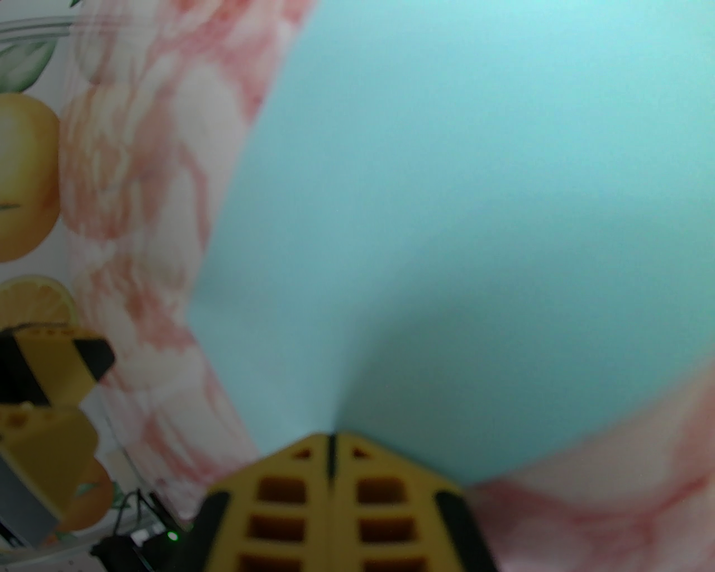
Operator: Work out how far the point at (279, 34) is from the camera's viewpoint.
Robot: Depth: 7.8 centimeters.
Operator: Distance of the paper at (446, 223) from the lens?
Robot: Around 6.2 centimeters.
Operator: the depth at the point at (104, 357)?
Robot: About 16.5 centimeters.
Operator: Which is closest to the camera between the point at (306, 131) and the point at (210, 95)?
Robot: The point at (306, 131) is in front.
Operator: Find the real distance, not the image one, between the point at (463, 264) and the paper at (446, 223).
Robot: 0.8 centimeters
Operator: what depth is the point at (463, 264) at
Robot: I'd estimate 6.2 centimeters.
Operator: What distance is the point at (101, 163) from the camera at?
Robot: Estimated at 20.5 centimeters.
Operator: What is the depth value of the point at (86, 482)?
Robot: Maybe 53.4 centimeters.
